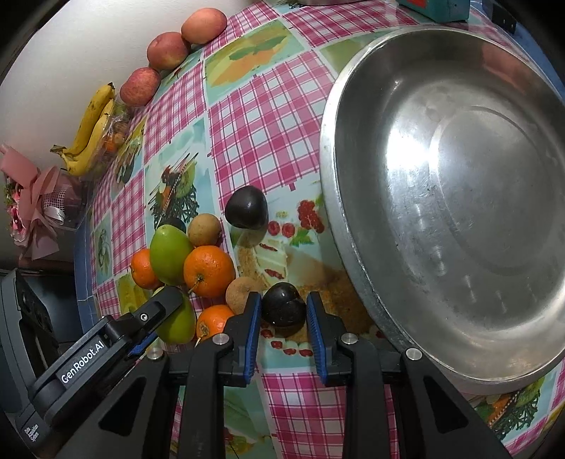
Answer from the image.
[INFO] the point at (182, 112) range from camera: 20.8 cm
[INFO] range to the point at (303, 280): 13.4 cm
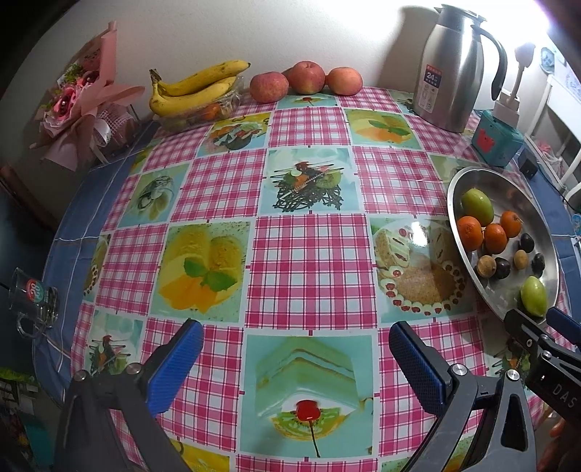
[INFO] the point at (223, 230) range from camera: 25.1 cm
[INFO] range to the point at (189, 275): 23.1 cm
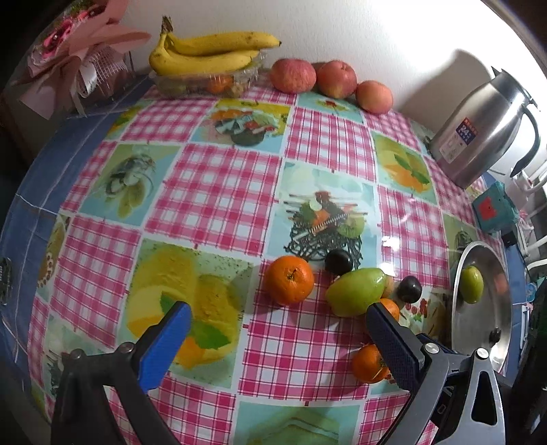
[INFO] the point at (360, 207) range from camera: 22.7 cm
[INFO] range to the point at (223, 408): 13.4 cm
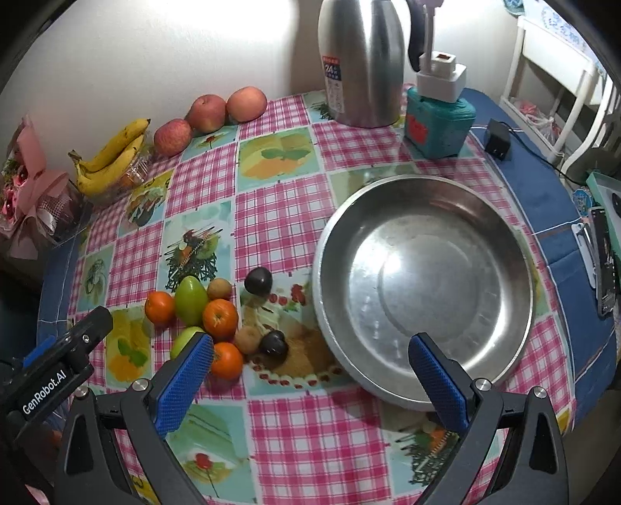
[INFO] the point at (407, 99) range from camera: 24.0 cm
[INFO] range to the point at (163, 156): 39.3 cm
